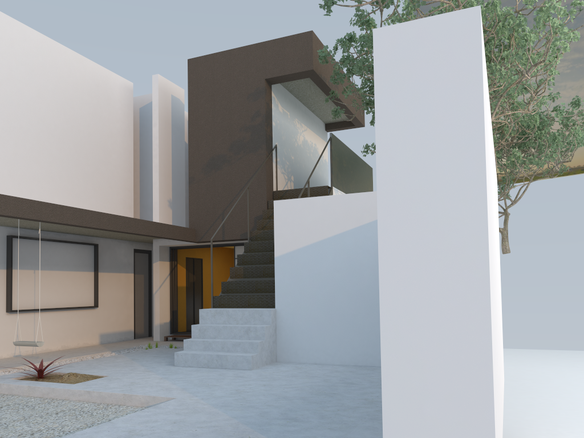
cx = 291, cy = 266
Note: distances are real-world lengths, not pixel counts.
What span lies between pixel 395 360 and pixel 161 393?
325cm

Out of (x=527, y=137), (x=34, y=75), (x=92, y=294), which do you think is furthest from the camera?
(x=527, y=137)

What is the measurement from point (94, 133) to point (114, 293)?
3.35 metres

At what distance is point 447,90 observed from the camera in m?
2.27

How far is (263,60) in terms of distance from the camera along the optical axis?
9623 millimetres

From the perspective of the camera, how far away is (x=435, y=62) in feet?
7.54

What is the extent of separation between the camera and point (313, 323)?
6.77 m

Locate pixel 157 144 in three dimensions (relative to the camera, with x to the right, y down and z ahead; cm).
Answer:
(-292, -265, 1093)

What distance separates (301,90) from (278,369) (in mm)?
6658

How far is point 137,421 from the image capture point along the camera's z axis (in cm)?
389

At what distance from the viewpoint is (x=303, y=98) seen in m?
11.1

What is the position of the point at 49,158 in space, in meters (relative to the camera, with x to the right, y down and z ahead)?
(-4.47, -1.98, 9.27)

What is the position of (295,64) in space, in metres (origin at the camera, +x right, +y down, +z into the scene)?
(0.06, -3.76, 9.36)

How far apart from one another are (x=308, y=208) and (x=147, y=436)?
409 cm

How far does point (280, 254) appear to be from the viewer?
7.00 m

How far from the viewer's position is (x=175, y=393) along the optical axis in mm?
4916

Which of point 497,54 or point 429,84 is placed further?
point 497,54

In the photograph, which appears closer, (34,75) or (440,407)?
(440,407)

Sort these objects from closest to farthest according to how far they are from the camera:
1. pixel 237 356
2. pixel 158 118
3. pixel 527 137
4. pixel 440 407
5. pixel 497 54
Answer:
pixel 440 407 < pixel 237 356 < pixel 497 54 < pixel 158 118 < pixel 527 137

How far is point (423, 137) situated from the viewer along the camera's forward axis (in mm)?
2308

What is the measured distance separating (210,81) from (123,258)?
4.16 metres

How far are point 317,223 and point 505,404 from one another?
3.89 m

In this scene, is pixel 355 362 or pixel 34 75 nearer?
pixel 355 362
